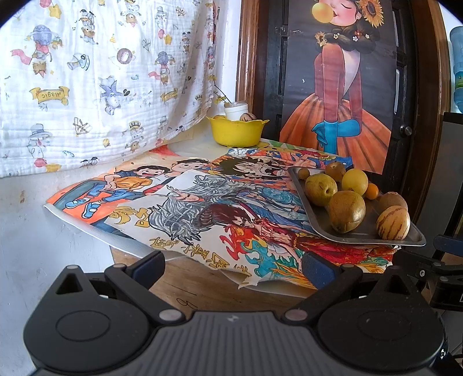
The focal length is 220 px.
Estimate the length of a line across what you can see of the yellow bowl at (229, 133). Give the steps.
Physical span ≈ 16.6 cm
Edge pixels: (212, 131), (261, 134)
Span in pixels = √((261 − 212)² + (134 − 131)²) = 49 px
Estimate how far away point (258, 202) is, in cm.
31.1
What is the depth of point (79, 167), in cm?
30.4
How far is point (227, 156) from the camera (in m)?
0.608
